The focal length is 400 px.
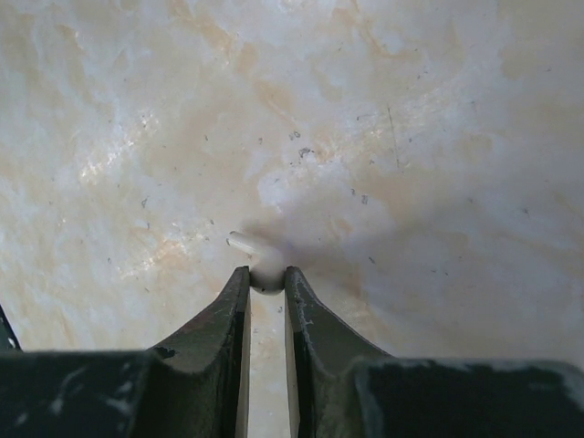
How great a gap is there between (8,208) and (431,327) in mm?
256

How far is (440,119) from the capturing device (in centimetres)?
12.4

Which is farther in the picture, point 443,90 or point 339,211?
point 339,211

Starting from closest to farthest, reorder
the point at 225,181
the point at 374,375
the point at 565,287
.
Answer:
the point at 374,375, the point at 565,287, the point at 225,181

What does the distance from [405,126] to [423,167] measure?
1.5cm

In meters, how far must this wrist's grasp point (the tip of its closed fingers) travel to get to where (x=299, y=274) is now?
0.019

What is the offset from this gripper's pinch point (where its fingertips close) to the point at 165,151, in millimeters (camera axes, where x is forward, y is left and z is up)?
(27, 49, 52)

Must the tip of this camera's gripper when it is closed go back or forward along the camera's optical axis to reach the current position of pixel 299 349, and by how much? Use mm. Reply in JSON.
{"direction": "back", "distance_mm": 73}

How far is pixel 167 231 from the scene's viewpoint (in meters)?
0.186

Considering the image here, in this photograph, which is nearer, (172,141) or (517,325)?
(517,325)

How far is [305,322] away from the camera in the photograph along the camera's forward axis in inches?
3.62

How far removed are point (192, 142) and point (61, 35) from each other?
0.093 m

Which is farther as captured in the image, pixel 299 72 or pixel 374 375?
pixel 299 72

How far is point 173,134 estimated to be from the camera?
0.172m

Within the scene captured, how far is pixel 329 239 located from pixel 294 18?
0.080 m

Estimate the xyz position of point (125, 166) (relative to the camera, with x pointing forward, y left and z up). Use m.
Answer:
(0.189, 0.081, 0.025)

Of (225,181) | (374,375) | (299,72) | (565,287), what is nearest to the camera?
(374,375)

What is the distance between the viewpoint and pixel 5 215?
24.7cm

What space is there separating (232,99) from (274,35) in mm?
29

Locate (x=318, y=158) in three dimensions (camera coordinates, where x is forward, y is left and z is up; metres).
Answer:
(0.145, -0.010, 0.022)

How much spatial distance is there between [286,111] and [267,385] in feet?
0.397

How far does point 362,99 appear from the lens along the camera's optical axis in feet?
0.437

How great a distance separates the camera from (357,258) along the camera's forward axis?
0.146m

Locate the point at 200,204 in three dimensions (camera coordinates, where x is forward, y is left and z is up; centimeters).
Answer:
(17.4, 4.1, 0.6)

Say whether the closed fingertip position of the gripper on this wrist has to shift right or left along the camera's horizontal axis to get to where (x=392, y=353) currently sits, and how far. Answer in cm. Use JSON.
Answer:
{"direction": "right", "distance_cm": 4.6}

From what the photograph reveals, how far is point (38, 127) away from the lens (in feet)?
0.698

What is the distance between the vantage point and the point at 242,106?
0.504 ft
